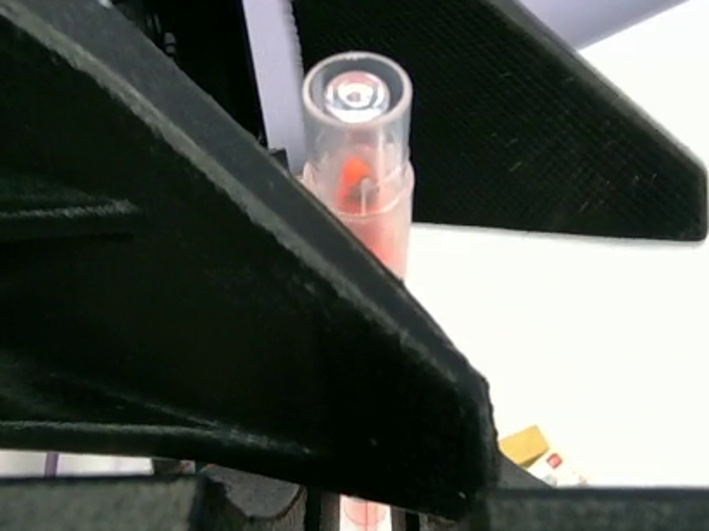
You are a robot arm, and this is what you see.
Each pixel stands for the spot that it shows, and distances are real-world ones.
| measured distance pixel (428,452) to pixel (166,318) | 3 centimeters |
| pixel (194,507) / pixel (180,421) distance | 4 centimeters |
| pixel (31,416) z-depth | 7 centimeters |
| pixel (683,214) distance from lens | 10 centimeters |
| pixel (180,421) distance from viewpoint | 7 centimeters |
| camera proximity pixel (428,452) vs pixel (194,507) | Pixel (194,507) |
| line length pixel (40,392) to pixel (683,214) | 9 centimeters |
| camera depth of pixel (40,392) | 8 centimeters |
